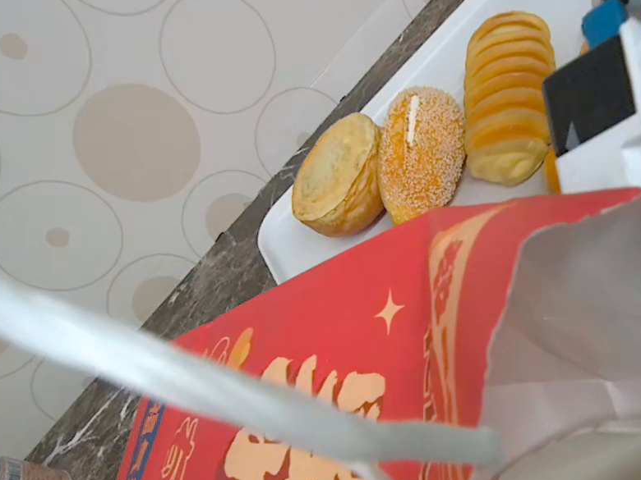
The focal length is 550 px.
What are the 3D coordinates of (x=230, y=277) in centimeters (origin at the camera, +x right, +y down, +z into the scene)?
(-7.6, 3.6, 55.6)

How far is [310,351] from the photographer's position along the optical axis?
0.16 metres

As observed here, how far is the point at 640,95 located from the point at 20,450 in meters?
0.71

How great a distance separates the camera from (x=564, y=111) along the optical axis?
0.523ft

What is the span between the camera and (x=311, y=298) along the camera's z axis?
0.594ft

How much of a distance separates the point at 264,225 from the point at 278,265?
0.05 m

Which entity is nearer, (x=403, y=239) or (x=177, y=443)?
(x=403, y=239)

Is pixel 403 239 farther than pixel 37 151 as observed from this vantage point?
No

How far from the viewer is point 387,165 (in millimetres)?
378

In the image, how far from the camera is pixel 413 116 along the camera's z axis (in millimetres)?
385

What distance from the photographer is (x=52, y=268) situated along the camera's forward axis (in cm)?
61.7

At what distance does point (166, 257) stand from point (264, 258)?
0.15 metres

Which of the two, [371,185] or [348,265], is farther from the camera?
[371,185]

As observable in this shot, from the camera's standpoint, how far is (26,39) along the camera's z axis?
0.55m

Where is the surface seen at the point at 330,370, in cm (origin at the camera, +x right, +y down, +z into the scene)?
(0.4, 3.3, 15.0)

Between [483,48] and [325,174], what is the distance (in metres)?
0.14

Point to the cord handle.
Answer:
(164, 368)

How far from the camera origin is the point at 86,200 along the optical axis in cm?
60.5
